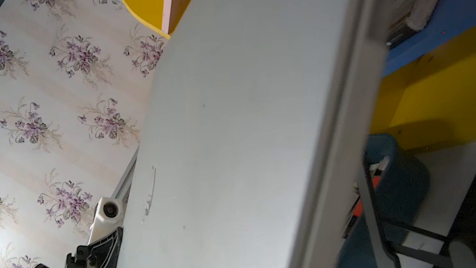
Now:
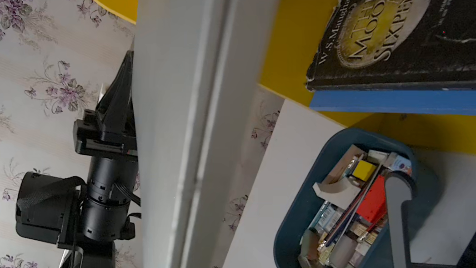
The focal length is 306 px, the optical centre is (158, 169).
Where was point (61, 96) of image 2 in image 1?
[105, 125]
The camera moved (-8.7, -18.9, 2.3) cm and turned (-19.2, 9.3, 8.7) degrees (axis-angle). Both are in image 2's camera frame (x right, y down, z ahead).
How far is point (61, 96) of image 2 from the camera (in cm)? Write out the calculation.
Same point in image 1: (105, 125)
Lens distortion: small
Corrected for the turn = (105, 125) rotated by (19.2, -9.3, -8.7) degrees = (27, 20)
Disparity in y = 20 - 96 = -76 px
Pixels from centre = 20 - 169 = -149 px
Depth = (focal length * move down - pixels from centre * move ahead) / disparity = (306 * (-18.9) - (-149) * 2.3) / (-76) = (-5783.4 - (-342.7)) / (-76) = -5440.7 / (-76) = 71.6 cm
